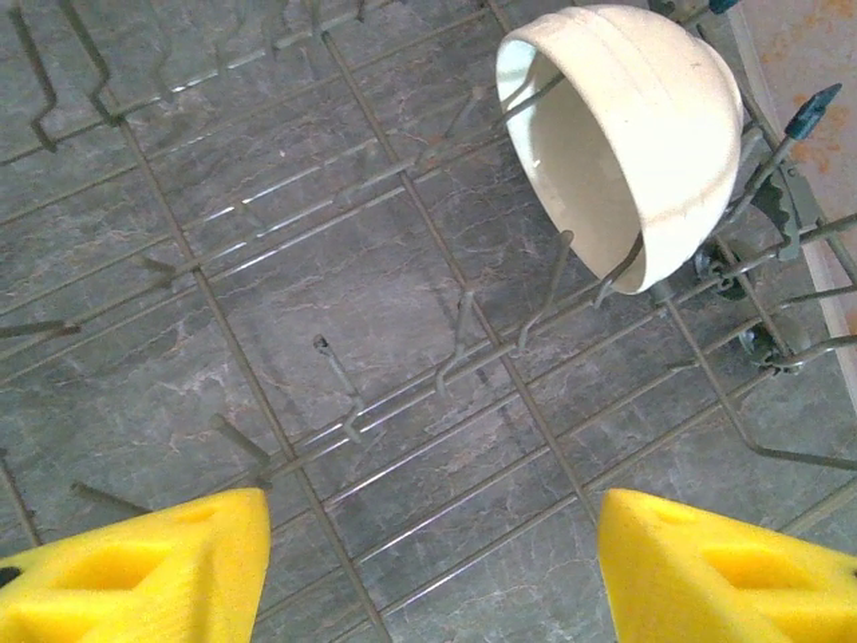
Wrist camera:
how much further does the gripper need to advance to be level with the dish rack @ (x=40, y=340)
about 16.4 cm

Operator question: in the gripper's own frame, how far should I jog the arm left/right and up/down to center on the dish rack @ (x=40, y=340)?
left: 20.1 cm, down: 5.4 cm

